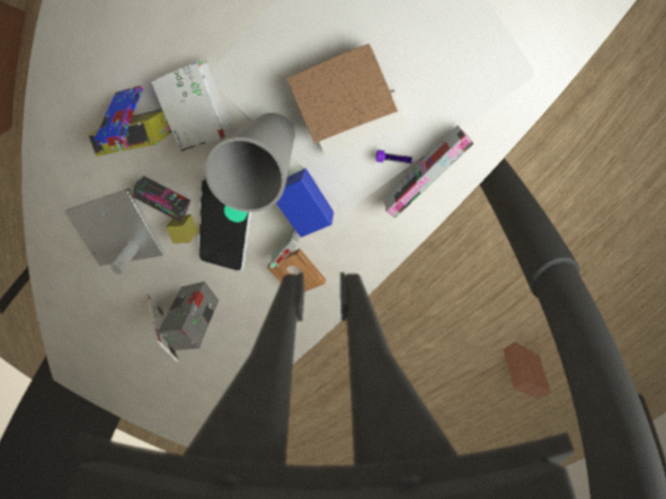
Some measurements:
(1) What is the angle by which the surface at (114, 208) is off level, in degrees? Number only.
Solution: 0
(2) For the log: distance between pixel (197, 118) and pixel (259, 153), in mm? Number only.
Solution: 86
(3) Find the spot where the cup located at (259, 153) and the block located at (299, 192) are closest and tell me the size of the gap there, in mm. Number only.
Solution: 26
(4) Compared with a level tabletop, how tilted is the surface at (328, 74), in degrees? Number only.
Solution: 16
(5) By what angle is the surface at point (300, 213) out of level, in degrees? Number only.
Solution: 0
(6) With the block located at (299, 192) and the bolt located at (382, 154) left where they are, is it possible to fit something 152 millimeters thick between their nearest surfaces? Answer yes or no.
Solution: No.
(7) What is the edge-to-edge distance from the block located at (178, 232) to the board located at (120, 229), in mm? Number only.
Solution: 51
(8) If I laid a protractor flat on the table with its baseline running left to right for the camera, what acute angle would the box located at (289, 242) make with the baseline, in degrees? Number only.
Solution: 53
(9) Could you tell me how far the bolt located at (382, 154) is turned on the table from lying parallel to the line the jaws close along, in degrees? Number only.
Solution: 5
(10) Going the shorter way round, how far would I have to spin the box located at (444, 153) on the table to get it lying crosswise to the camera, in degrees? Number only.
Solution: 53
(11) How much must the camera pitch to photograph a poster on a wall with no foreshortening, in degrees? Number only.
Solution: 51
